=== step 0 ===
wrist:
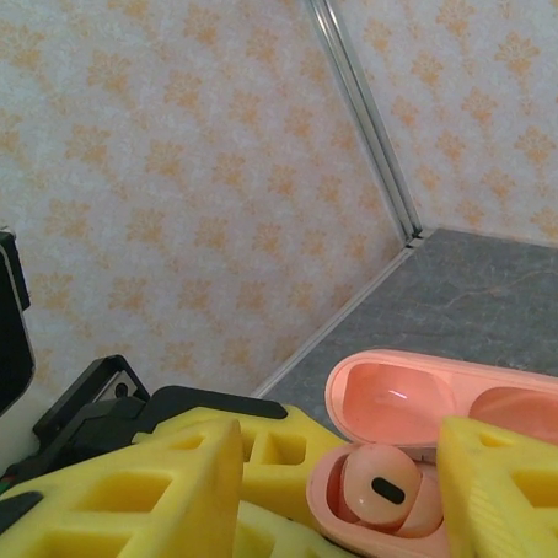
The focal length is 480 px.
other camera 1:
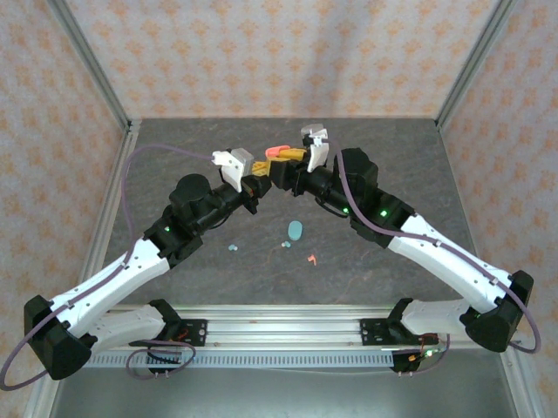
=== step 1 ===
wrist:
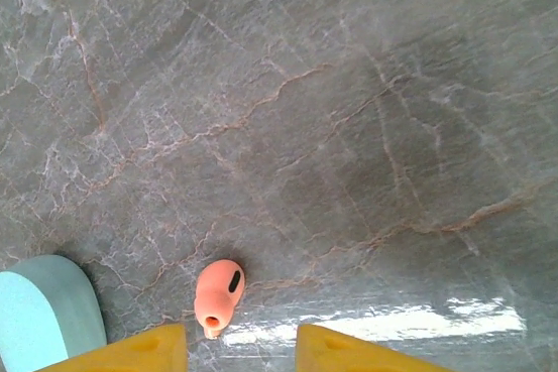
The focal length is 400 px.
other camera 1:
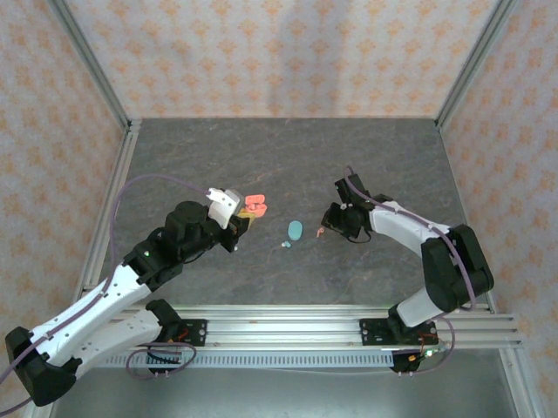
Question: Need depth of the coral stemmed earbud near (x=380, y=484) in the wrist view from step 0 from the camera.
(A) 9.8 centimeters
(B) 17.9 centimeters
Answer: (A)

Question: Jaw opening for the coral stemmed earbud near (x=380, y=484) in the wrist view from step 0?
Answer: 1.6 centimeters

